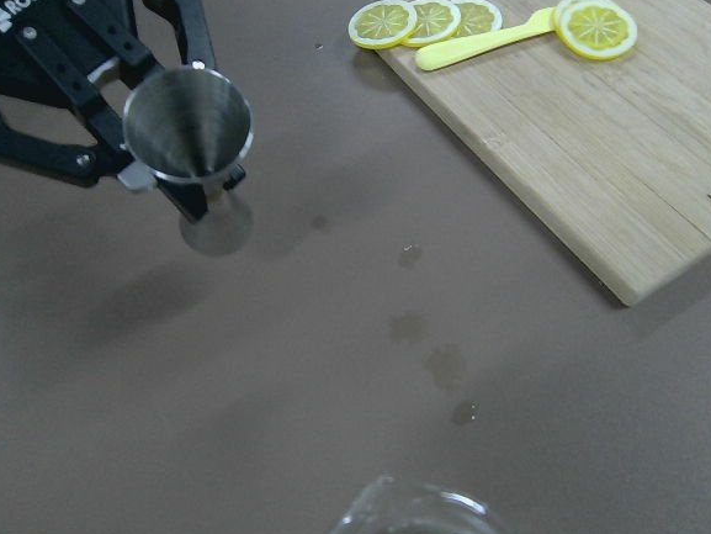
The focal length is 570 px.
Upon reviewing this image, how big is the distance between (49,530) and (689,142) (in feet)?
1.513

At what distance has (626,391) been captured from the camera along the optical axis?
321 millimetres

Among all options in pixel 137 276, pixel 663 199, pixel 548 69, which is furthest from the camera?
pixel 548 69

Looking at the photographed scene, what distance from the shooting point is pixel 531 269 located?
14.41 inches

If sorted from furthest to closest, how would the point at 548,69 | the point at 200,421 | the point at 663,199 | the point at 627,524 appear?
1. the point at 548,69
2. the point at 663,199
3. the point at 200,421
4. the point at 627,524

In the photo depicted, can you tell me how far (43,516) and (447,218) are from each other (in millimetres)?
302

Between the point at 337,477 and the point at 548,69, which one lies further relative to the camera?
the point at 548,69

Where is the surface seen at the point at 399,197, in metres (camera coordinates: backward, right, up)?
(-0.406, 0.032, 0.049)

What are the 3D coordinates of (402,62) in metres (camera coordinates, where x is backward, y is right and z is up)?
(-0.453, 0.037, 0.164)

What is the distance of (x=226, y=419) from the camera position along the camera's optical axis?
1.103ft

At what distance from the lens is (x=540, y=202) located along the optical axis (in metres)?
0.376

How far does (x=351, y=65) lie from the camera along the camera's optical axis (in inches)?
19.00

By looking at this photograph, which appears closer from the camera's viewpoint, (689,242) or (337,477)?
(337,477)

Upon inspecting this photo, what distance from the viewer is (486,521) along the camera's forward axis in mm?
295

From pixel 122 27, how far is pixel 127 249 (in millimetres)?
191

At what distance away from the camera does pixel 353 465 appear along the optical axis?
0.316 m

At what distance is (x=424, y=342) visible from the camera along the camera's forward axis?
13.72 inches

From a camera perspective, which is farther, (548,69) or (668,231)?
(548,69)

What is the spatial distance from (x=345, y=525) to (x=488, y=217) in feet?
0.707

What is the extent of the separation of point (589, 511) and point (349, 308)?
17.5 cm

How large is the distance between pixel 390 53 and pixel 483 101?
0.306 ft

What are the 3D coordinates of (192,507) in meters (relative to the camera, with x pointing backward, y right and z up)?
(-0.313, -0.089, -0.131)

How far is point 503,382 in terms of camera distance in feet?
1.084
